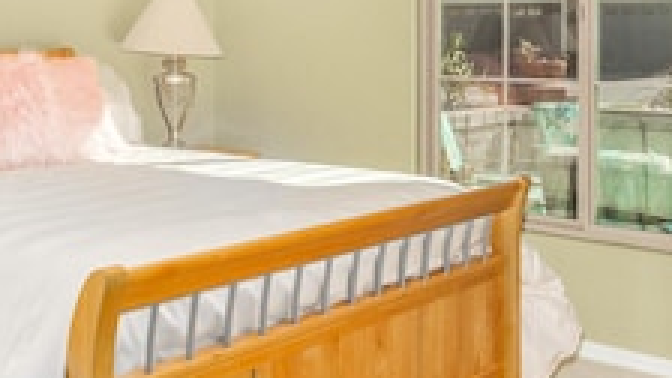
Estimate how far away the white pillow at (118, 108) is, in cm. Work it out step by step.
Edges: (106, 63), (133, 145)
Real size ≈ 35.3 cm
Size in the image = √((133 - 106)² + (145 - 63)²) = 86 px
Focal length ≈ 960 px
Depth = focal length · real size / size in the image = 960 · 35.3 / 86 = 394.0 cm
